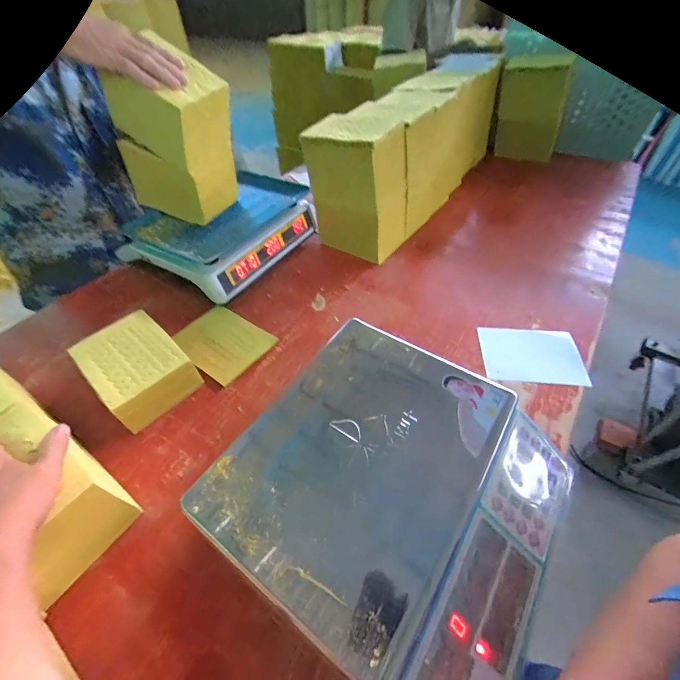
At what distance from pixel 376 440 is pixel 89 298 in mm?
643

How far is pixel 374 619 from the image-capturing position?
0.846 ft

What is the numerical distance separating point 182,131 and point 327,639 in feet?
2.141

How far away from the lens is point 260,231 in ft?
2.239

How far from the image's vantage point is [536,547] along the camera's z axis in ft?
1.096

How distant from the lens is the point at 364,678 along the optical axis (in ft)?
0.774

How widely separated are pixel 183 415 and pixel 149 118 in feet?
1.510

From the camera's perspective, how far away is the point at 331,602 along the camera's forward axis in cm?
26.5

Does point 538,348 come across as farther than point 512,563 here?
Yes

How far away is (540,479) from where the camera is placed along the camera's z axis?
14.15 inches

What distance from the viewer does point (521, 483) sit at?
349 millimetres

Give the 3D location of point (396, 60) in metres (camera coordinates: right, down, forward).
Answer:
(0.209, -1.025, 1.234)

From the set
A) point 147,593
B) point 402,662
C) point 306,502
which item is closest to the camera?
point 402,662

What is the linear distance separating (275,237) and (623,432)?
1282 mm

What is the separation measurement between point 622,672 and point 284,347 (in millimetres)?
497

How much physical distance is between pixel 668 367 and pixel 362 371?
169.3 centimetres

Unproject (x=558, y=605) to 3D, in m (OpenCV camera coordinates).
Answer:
(0.670, 0.816, 1.034)

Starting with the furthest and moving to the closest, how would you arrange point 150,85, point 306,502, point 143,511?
point 150,85, point 143,511, point 306,502

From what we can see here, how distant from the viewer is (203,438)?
0.469 m

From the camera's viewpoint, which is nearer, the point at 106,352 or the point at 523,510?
the point at 523,510

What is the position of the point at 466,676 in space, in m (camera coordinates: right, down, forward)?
(0.099, 0.263, 0.263)

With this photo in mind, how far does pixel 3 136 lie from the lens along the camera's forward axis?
1.971 ft

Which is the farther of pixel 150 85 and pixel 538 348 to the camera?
pixel 538 348
